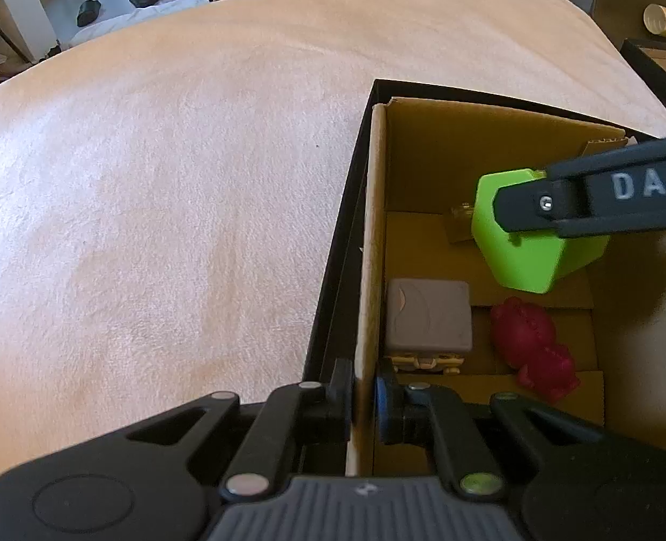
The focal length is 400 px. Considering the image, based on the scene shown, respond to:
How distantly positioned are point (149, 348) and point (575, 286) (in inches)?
11.01

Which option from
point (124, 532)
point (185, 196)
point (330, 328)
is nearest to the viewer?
point (124, 532)

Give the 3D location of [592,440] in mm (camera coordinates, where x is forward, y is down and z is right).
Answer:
(62, 34, 51)

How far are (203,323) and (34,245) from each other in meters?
0.20

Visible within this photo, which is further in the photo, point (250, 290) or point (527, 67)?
point (527, 67)

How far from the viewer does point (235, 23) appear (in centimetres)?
41.8

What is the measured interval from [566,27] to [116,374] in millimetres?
616

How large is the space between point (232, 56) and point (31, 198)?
262mm

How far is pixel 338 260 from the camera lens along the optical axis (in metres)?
0.24

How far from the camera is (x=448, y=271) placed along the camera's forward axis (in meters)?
0.24

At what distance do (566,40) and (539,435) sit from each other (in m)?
0.51

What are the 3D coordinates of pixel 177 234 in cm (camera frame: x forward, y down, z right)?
(27.9, -2.7, -11.5)

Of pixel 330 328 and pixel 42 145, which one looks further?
pixel 42 145

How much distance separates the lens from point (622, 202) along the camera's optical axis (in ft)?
0.30

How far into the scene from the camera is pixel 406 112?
0.631 feet

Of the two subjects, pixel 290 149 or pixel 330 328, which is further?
pixel 290 149

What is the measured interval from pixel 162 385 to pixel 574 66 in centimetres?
50.7

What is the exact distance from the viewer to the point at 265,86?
35.5 cm

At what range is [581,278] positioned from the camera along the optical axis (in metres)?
0.23

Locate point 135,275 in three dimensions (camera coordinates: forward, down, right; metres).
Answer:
(0.263, 0.004, -0.143)

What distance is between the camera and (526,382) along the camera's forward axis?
0.628 feet

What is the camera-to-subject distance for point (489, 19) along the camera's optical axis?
397mm

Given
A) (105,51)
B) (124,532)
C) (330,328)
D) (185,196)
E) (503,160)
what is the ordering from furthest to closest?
(105,51)
(185,196)
(330,328)
(503,160)
(124,532)
